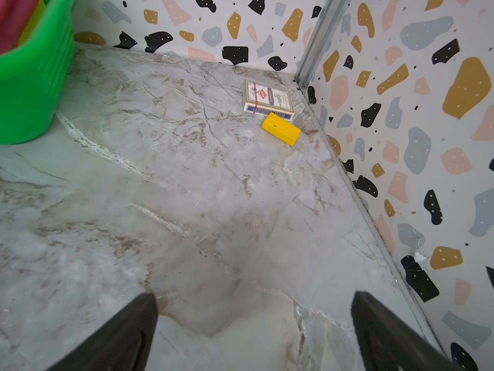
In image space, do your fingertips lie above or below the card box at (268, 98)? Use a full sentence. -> The fingertips appear below the card box at (268, 98) in the shot.
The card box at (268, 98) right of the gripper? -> Yes
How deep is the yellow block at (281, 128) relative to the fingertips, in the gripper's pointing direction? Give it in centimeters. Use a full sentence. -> Depth-wise, along the approach, the yellow block at (281, 128) lies in front of the fingers by 27.1 centimeters.
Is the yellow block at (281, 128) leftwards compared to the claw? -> No
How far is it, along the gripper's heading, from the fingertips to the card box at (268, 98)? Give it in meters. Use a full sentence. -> Moving straight along its axis, the tool tip reaches the level of the card box at (268, 98) after 0.318 meters.
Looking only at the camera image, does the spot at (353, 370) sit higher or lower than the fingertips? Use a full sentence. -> The spot at (353, 370) is lower in the camera image.
